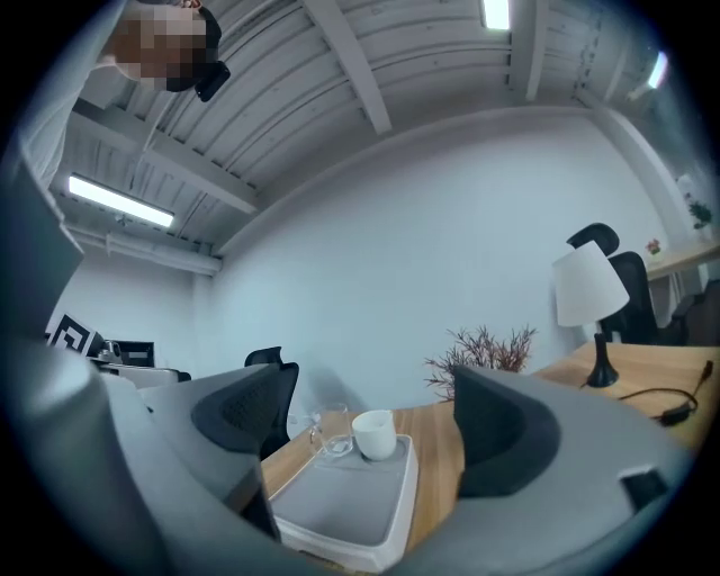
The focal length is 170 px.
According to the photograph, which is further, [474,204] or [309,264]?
[309,264]

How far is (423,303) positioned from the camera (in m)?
1.044

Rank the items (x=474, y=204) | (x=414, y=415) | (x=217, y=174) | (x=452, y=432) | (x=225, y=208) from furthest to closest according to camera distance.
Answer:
(x=225, y=208), (x=217, y=174), (x=474, y=204), (x=414, y=415), (x=452, y=432)

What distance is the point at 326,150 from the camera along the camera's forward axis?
57.15 inches

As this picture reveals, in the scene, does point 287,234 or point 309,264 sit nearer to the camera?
point 309,264

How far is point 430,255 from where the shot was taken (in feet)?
3.499

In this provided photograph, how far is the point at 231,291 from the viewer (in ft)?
6.375

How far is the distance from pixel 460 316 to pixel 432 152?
4.355 ft

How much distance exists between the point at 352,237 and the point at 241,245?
1710 millimetres

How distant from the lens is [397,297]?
43.84 inches

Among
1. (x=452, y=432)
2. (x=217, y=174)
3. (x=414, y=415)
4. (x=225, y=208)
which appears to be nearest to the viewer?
(x=452, y=432)

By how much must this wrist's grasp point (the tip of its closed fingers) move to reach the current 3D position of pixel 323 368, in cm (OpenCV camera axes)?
(-29.8, 60.9, 114.5)

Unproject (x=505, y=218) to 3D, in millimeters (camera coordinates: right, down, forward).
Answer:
(963, -445, 893)

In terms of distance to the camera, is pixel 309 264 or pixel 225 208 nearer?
pixel 309 264

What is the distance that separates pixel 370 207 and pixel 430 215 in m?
0.474

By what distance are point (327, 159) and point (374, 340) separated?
169.1 cm

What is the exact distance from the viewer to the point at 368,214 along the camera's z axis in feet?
4.236

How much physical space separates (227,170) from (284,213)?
2.752ft

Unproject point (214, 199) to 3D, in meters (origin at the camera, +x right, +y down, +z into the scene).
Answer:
(-1.904, -1.106, 1.642)

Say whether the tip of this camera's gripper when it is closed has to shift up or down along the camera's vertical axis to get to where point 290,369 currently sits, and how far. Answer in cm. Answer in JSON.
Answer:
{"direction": "down", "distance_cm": 49.7}

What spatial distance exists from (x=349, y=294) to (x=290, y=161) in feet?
5.283

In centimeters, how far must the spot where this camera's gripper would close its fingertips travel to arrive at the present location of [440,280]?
104.9

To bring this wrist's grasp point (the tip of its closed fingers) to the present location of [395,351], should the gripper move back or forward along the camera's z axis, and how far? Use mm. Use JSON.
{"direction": "forward", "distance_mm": 961}

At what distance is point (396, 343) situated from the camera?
3.515ft

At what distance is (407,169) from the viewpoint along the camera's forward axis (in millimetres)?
1216

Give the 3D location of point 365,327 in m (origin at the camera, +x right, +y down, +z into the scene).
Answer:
(0.023, 0.301, 1.171)

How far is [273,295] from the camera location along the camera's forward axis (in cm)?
157.7
